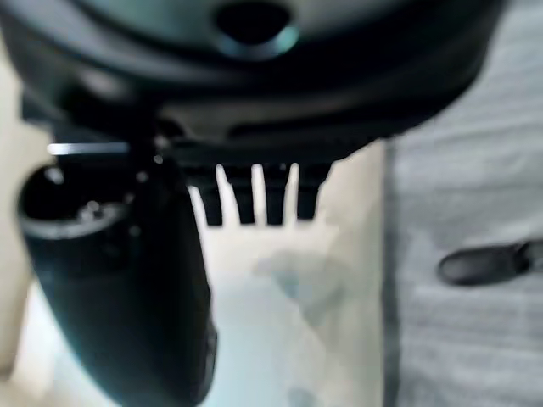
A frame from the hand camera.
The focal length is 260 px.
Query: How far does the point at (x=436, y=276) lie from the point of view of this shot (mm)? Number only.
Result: 552
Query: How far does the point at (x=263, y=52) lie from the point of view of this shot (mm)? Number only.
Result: 46
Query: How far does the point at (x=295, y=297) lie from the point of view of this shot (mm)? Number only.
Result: 240
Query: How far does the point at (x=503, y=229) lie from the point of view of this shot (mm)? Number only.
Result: 531
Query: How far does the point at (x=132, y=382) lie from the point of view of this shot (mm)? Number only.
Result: 80
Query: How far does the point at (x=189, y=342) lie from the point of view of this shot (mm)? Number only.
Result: 90
